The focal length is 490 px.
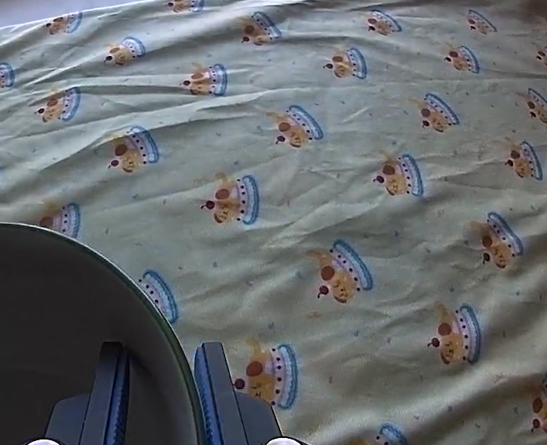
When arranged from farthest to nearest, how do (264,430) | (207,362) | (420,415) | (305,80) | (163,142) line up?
(305,80) > (163,142) > (420,415) > (207,362) > (264,430)

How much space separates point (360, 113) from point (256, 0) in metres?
0.162

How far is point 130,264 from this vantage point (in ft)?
0.925

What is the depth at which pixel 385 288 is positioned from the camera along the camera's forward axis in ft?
0.938

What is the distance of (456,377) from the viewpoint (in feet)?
0.851

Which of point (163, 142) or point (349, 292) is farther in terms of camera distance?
point (163, 142)

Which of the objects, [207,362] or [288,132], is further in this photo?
[288,132]

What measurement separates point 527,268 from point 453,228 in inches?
2.40

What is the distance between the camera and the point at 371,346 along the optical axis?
26.6 centimetres

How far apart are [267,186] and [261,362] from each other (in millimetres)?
116

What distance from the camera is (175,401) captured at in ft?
0.322

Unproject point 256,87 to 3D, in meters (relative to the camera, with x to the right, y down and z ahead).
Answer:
(-0.010, -0.103, 0.365)

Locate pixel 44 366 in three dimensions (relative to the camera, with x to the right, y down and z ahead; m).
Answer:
(-0.067, 0.043, 0.128)

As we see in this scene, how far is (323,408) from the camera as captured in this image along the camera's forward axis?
0.247 metres

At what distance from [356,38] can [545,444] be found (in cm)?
34.3

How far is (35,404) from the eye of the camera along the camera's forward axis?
127mm

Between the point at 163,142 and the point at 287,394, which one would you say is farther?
the point at 163,142

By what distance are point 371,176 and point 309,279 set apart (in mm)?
90

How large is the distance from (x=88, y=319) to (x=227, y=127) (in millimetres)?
241

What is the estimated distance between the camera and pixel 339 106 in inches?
14.17

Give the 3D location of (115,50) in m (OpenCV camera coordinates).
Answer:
(-0.129, -0.149, 0.379)

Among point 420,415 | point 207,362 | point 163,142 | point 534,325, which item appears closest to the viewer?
point 207,362

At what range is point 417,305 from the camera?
28.2 cm
